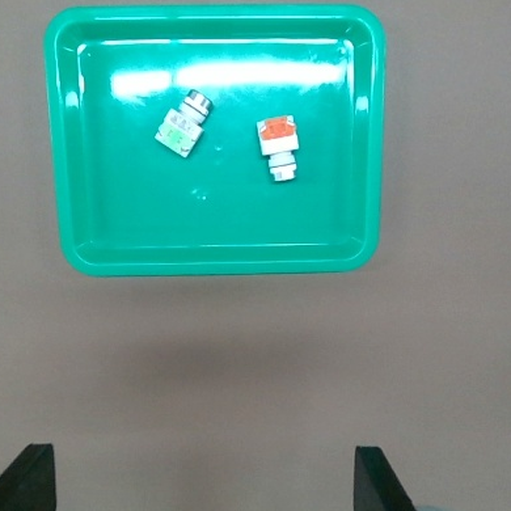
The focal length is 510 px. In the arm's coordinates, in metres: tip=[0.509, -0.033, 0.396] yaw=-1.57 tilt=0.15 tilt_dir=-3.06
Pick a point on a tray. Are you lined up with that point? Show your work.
Tray: pixel (215, 260)
Where the gripper would land: (224, 236)
Error right in the picture ≈ -0.009 m
Error up in the picture ≈ -0.021 m
Picture right, in the arm's axes = (cos(yaw), sin(yaw)) = (cos(-1.57), sin(-1.57)) = (0.001, -1.000)
Picture up, in the arm's axes = (-sin(yaw), cos(yaw)) = (1.000, 0.001)
Move = error right * picture right + error up * picture up = -0.009 * (0.001, -1.000) + (-0.021) * (1.000, 0.001) = (-0.021, 0.009) m
Goal = tip + move = (0.509, -0.033) + (-0.021, 0.009) = (0.488, -0.024) m
Distance to move = sqrt((-0.021)^2 + 0.009^2) = 0.023 m
Lined up (within 0.02 m)? 0.023 >= 0.02, so no
